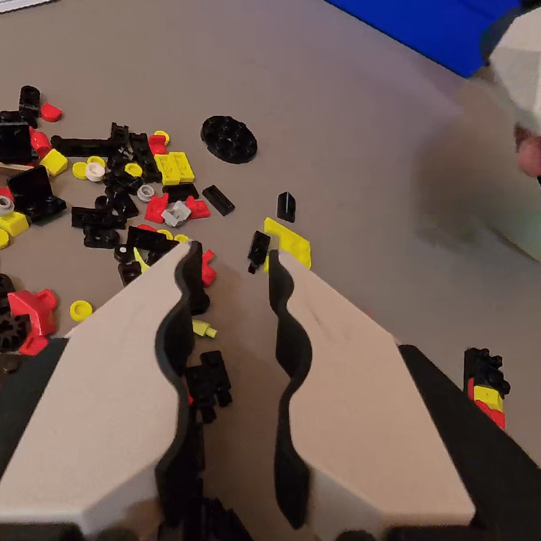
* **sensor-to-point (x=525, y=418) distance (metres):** 0.24
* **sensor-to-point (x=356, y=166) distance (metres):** 0.30
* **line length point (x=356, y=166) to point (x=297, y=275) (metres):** 0.20
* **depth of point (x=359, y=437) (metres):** 0.07
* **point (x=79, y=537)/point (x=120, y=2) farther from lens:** point (x=120, y=2)
